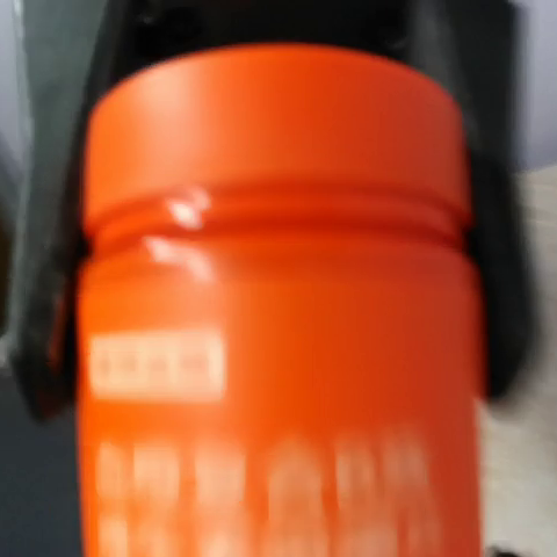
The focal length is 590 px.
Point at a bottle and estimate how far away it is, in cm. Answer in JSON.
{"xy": [280, 331], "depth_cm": 5.5}
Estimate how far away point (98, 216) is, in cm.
6.8
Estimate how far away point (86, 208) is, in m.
0.074
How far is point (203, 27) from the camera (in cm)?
10.5
